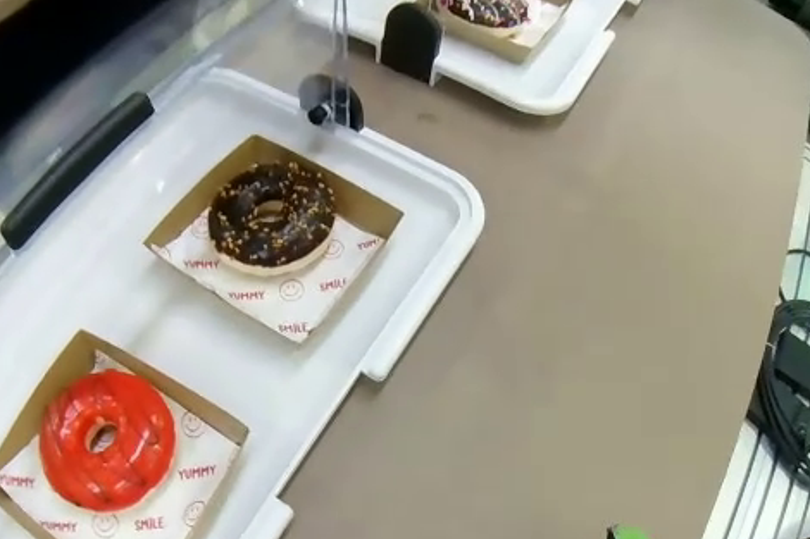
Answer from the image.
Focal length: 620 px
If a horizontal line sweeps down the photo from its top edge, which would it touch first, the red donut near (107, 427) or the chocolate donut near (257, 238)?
the chocolate donut

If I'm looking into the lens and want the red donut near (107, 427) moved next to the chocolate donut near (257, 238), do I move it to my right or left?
left

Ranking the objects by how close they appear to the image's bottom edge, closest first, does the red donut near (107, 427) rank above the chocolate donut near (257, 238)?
yes

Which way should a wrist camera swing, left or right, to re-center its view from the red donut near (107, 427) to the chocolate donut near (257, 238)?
right

